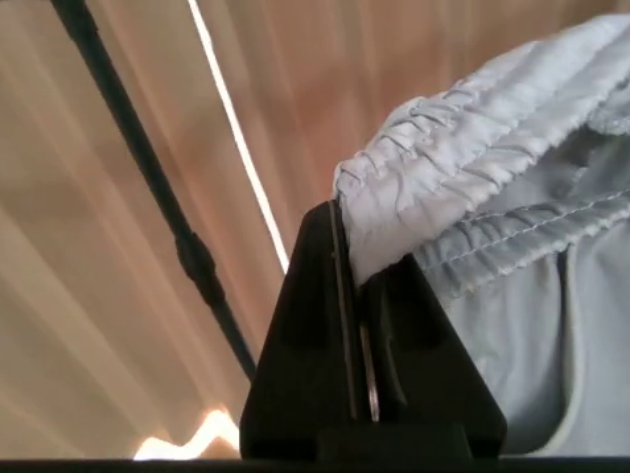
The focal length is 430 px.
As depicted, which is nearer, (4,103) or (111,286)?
(4,103)

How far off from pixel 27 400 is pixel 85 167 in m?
0.568

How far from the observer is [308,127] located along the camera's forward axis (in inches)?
28.61

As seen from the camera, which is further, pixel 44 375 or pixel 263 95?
pixel 44 375

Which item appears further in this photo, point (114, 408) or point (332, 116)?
point (114, 408)

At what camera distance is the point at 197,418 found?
42.44 inches

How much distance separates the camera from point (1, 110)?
0.604 metres

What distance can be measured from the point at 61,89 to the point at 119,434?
82.6 cm

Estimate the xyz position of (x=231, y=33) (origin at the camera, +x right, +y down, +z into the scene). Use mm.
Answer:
(-122, -296, 621)

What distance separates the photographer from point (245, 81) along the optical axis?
2.171 feet

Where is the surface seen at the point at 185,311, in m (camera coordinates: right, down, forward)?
(-0.267, 0.153, 0.880)

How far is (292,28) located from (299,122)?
144mm

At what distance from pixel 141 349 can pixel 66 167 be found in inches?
16.68

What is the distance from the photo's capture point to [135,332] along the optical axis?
0.879 m

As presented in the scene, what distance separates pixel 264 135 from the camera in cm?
71.4

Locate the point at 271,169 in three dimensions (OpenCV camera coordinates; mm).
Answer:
(-77, -117, 750)

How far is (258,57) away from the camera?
648 millimetres

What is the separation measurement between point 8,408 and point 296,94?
0.891 m

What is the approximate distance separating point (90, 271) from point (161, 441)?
0.558 metres

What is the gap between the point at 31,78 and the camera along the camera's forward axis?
0.592m

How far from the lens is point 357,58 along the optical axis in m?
0.685
